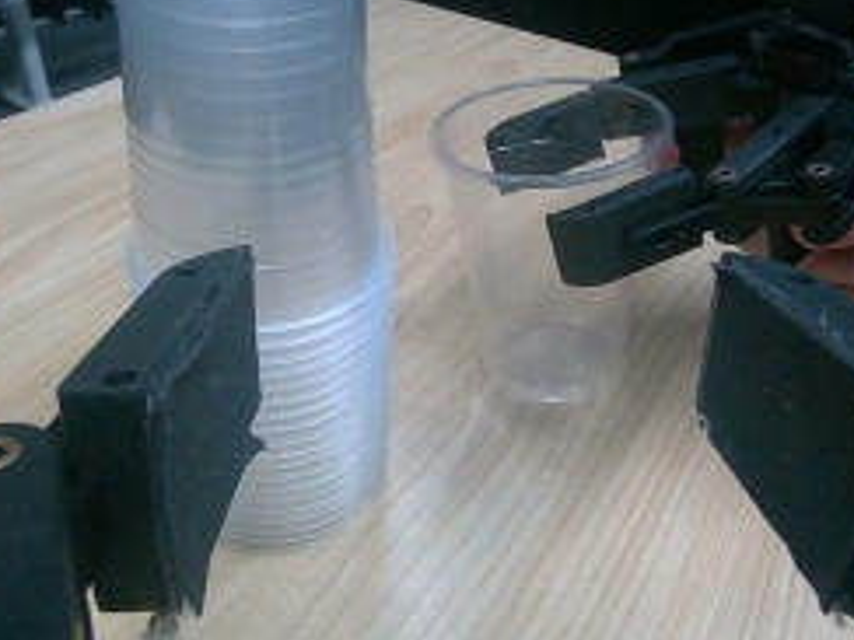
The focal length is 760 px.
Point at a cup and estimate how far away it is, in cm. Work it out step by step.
Location: (554, 326)
Opposite edges: (551, 78), (551, 400)
Size in the image = 400 - 78 = 322 px
Physical size ≈ 10.9 cm
Depth = focal length · physical size / size in the image = 760 · 10.9 / 322 = 25.7 cm
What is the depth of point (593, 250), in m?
0.202
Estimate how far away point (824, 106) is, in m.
0.210
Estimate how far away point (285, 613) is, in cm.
21.6
